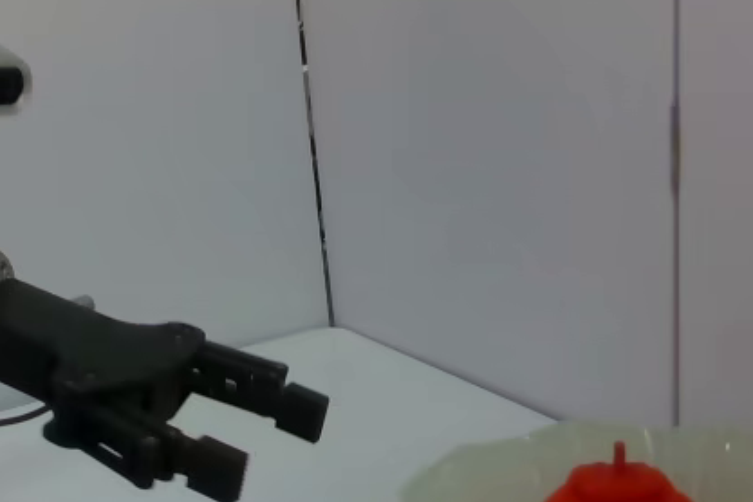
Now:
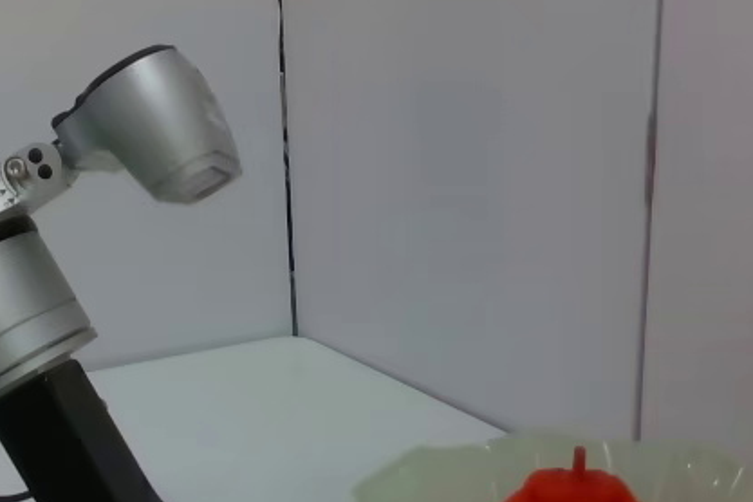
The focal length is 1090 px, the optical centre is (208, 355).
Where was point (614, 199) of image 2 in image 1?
[641, 188]
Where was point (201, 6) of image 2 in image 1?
[221, 10]
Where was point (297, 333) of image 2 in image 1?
[333, 323]
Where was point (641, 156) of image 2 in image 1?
[666, 146]
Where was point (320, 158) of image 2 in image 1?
[347, 152]
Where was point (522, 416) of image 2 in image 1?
[561, 400]
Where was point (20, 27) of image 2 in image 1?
[46, 46]
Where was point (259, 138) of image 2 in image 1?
[285, 135]
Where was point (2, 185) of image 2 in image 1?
moved
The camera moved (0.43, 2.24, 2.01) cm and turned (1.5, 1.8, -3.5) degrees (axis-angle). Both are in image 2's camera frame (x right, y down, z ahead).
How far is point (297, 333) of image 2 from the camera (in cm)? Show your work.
In image 1: (333, 323)
Lens distortion: small
Without the rotation = (333, 323) rotated by (-1.5, -1.8, 3.5) degrees = (299, 358)
Disparity in y = 358 - 333 = 25 px
Pixels from centre = 358 - 355 = 3 px
Depth = (focal length · move down - pixels from centre · move ahead) / disparity = (1090 · 2.24 - 3 · 2.01) / 25 = (2441.6 - 6.03) / 25 = 2435.57 / 25 = 97.4 cm
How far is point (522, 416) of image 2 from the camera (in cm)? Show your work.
In image 1: (561, 400)
Lens distortion: small
Without the rotation = (561, 400) rotated by (-1.5, -1.8, 3.5) degrees = (520, 448)
Disparity in y = 448 - 416 = 32 px
Pixels from centre = 448 - 355 = 93 px
Depth = (focal length · move down - pixels from centre · move ahead) / disparity = (1090 · 2.24 - 93 · 2.01) / 32 = (2441.6 - 186.93) / 32 = 2254.67 / 32 = 70.5 cm
